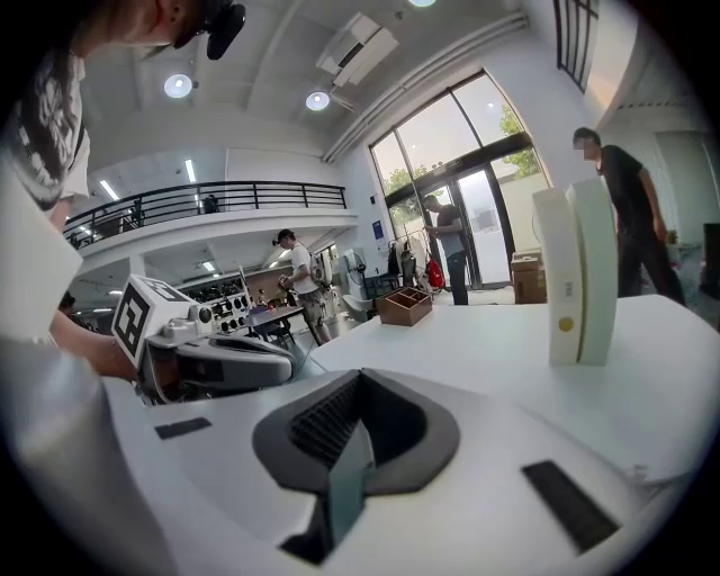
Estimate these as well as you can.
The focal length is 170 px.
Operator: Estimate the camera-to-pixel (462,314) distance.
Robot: 59 cm
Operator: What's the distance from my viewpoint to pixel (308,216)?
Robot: 394 cm
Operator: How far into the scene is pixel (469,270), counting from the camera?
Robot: 312 cm
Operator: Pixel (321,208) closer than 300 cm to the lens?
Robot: no
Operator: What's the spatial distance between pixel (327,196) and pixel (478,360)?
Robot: 516 cm
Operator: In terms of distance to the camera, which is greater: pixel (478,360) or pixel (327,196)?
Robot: pixel (327,196)
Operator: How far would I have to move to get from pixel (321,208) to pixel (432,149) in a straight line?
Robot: 301 cm
